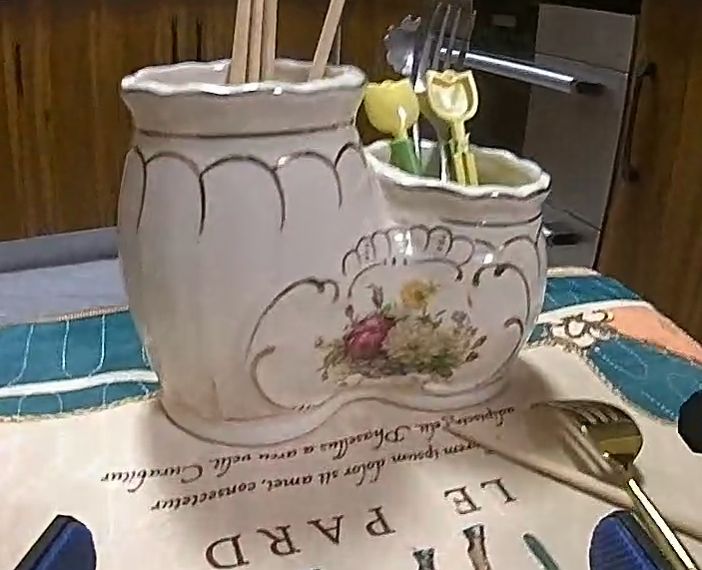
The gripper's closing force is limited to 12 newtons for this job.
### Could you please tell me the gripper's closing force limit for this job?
The closing force limit is 12 newtons.

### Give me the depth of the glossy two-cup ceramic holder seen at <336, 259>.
About 198 millimeters

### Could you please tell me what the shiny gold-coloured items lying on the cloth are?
A fork and a spoon

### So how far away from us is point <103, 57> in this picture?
About 1383 millimeters

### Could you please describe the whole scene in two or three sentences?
A white ceramic holder with two joined compartments and a floral design stands on a patterned cloth printed with text, holding wooden sticks in one side and forks and yellow flower-shaped items in the other. A gold-coloured fork and spoon and a wooden stick lie on the cloth to the right. Wooden cabinets and a metallic appliance with a bar handle are in the background, and dark blue gripper tips show at the bottom corners.

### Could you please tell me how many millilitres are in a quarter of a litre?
250 millilitres

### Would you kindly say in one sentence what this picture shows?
The picture shows a decorated ceramic utensil holder on a printed tablecloth in what looks like a kitchen, seen from a robot gripper's camera.

